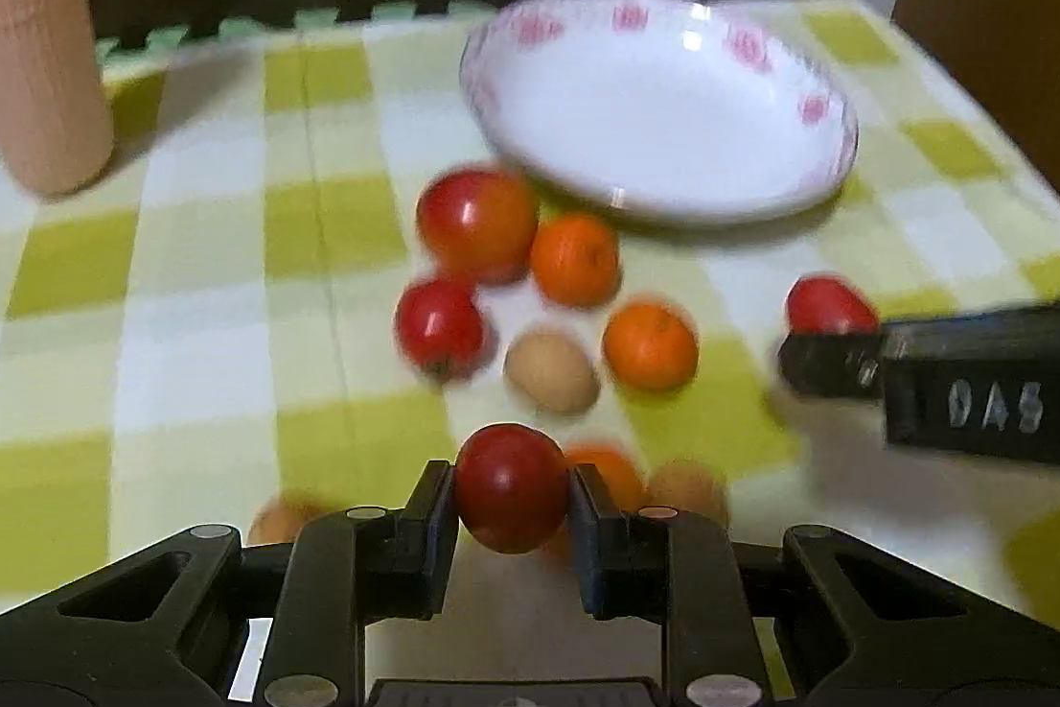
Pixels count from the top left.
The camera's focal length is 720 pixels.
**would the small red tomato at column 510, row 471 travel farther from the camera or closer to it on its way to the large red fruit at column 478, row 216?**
farther

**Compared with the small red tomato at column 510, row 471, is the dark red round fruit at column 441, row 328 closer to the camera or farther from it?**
farther

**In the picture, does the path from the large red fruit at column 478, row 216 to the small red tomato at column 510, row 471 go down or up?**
down

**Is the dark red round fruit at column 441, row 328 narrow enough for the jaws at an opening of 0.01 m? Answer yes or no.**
no

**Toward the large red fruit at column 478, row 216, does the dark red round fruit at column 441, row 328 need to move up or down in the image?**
up

